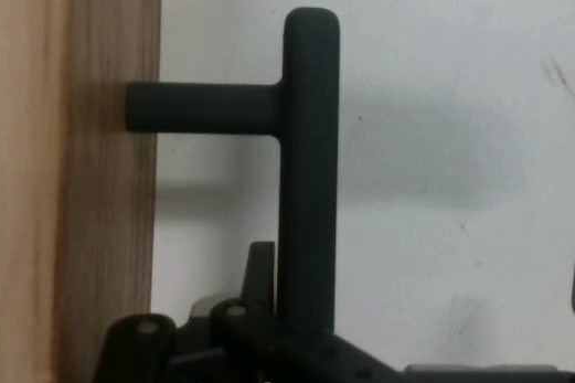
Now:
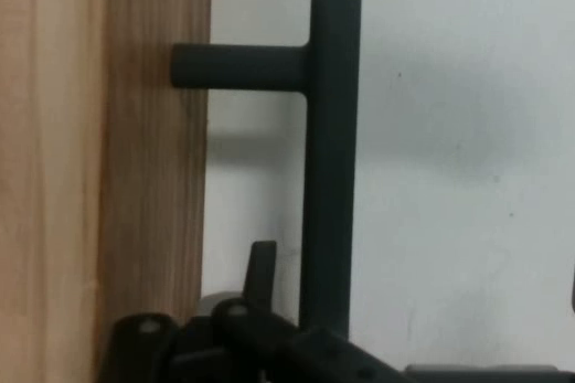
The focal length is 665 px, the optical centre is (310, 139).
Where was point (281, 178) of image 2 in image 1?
[238, 231]
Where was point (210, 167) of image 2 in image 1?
[158, 223]
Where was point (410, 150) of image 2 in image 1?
[375, 198]
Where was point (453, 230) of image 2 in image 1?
[422, 281]
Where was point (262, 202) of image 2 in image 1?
[217, 258]
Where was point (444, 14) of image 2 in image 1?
[405, 56]
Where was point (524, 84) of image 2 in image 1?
[488, 127]
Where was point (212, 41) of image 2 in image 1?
[161, 83]
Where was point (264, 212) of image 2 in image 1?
[219, 269]
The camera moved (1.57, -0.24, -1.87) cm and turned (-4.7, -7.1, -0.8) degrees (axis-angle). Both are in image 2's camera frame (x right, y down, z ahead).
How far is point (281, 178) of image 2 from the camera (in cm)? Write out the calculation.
Match in image 1: (238, 231)
Lens distortion: small
With the camera's turn undone = (238, 231) rotated by (4.7, 7.1, 0.8) degrees = (320, 175)
Shift in x = 320 - 281 = 39 px
Pixels from centre = 320 - 310 = 10 px
Depth = (focal length * move right - pixels from centre * move ahead) / shift = (665 * 1.57 - 10 * (-1.87)) / 39 = (1044.05 - (-18.7)) / 39 = 1062.75 / 39 = 27.2 cm
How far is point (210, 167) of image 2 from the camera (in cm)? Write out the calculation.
Match in image 1: (158, 223)
Lens distortion: small
With the camera's turn undone = (158, 223) rotated by (4.7, 7.1, 0.8) degrees = (243, 165)
Shift in x = 243 - 210 = 33 px
Pixels from centre = 243 - 310 = -67 px
Depth = (focal length * move right - pixels from centre * move ahead) / shift = (665 * 1.57 - (-67) * (-1.87)) / 33 = (1044.05 - 125.29) / 33 = 918.76 / 33 = 27.8 cm
